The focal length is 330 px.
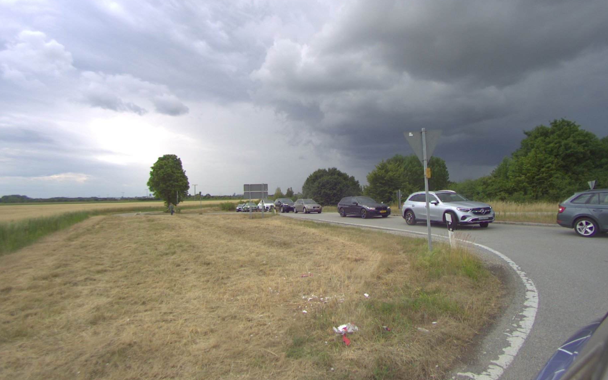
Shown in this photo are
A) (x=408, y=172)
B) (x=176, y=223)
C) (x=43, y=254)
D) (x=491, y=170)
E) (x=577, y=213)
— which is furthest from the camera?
(x=408, y=172)

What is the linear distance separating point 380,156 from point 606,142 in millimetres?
24388

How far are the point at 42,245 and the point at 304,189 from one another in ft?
194

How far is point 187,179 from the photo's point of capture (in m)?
50.2

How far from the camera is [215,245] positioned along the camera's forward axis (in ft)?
38.2

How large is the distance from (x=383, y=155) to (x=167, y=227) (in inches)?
1241

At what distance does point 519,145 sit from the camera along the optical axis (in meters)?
42.7

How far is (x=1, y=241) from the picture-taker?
12.2m

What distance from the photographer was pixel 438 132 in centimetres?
682

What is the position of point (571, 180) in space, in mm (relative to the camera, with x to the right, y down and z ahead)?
(28255, -939, 34743)

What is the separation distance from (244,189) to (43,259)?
63.3 ft

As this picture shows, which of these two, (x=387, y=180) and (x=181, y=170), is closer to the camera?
(x=387, y=180)

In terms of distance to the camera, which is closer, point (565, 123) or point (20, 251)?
point (20, 251)

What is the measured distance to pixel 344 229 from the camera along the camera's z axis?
48.9 ft

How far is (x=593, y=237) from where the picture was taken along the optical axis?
9886 millimetres

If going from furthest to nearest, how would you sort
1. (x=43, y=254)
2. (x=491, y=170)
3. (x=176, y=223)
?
(x=491, y=170) → (x=176, y=223) → (x=43, y=254)

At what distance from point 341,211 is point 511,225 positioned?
12654 millimetres

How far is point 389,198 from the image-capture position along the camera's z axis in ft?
143

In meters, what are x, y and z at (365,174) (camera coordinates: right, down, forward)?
(8.53, -2.01, 45.35)

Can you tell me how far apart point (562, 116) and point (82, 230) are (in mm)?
48783

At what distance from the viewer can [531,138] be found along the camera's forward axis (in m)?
39.9

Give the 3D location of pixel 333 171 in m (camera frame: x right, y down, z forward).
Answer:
(6.23, -3.86, 70.01)

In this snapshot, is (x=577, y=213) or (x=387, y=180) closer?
(x=577, y=213)
